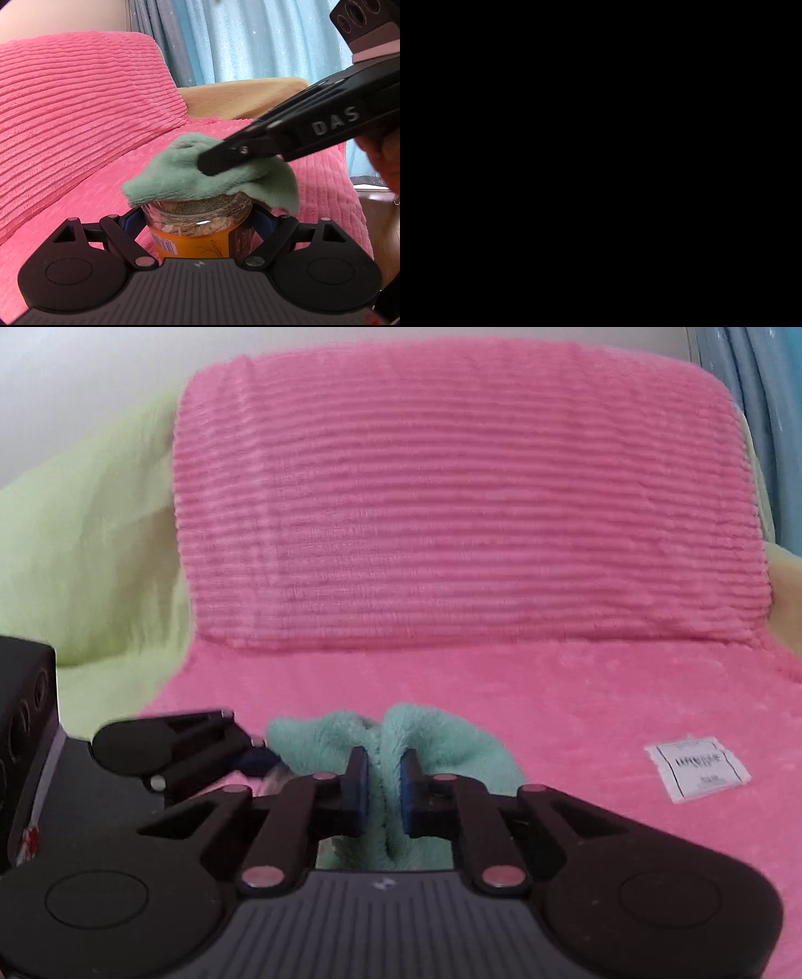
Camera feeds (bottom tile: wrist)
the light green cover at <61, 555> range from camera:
21.1 inches.
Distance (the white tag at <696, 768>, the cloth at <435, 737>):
8.5 inches.
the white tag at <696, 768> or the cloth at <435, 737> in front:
The cloth.
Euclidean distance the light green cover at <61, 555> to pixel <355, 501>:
22.3 inches.
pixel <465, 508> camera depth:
16.9 inches.
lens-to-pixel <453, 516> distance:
17.0 inches.
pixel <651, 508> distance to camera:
15.4 inches.
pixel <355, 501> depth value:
17.5 inches.
